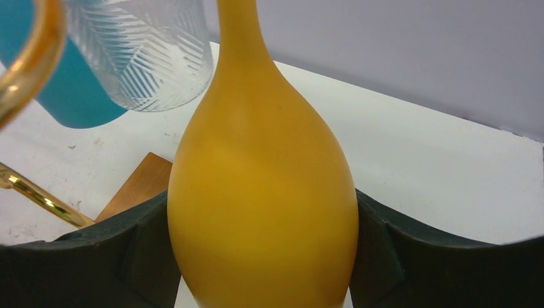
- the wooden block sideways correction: 15.9 centimetres left
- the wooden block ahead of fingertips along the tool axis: 12.3 centimetres
